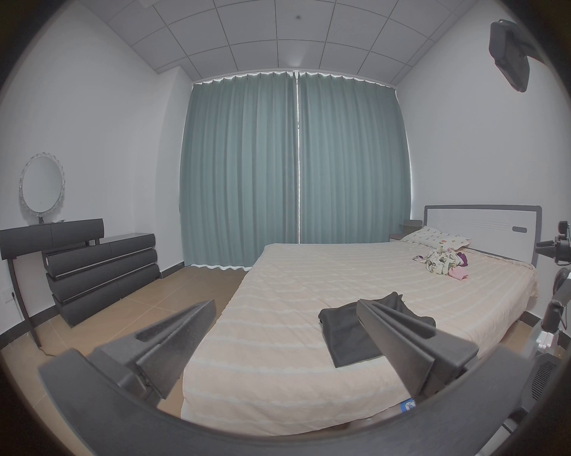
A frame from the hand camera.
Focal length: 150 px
1. The spot at pixel <143, 196> or the spot at pixel <178, 154>: which one is nearer the camera?
the spot at pixel <143, 196>
2. In three-dimensional space, how far apart are the spot at pixel <241, 175> and the spot at pixel <308, 192> (meters)?
0.88 metres
3. what is distance of the spot at pixel <283, 155> to the camera
(Unit: meters)
1.85 metres
